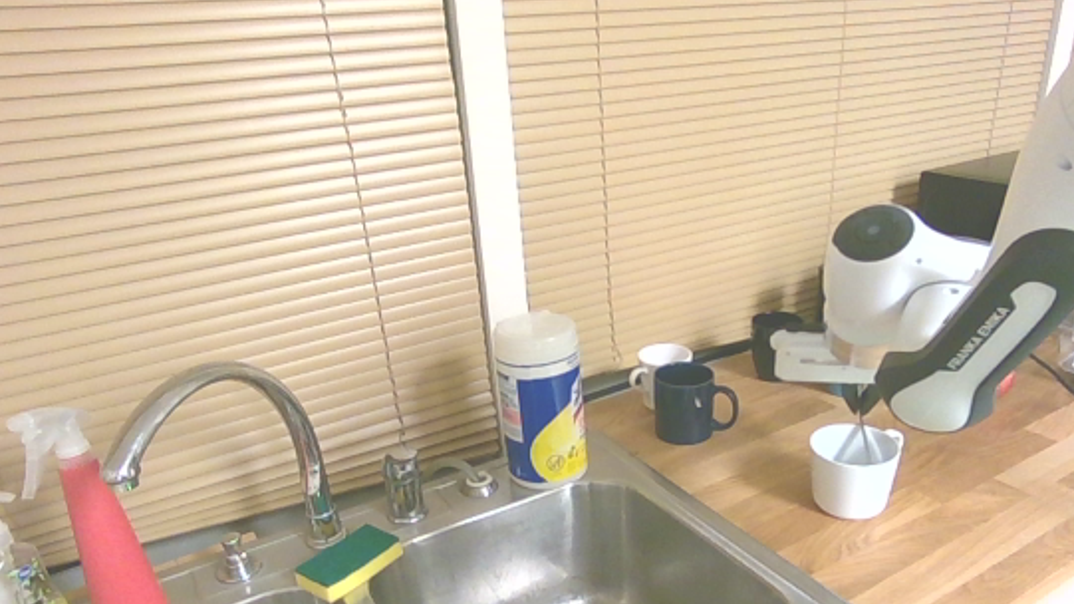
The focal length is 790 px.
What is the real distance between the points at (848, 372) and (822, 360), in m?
0.03
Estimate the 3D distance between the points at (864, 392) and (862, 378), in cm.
4.6
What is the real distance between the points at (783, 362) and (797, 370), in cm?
2.3
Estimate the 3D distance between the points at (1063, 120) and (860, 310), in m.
0.27
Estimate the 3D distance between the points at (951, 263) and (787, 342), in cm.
21.6
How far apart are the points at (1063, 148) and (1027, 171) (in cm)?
3.3
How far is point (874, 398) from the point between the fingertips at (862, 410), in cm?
5.5
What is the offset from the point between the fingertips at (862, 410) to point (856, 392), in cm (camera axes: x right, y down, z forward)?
-2.8, -2.4, -5.5
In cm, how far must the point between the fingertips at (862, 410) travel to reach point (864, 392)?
6.7
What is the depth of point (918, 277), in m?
0.71
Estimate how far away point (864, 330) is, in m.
0.78
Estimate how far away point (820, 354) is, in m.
0.87
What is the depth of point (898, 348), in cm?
69.8
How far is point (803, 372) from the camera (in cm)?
90.9
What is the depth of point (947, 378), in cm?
64.6
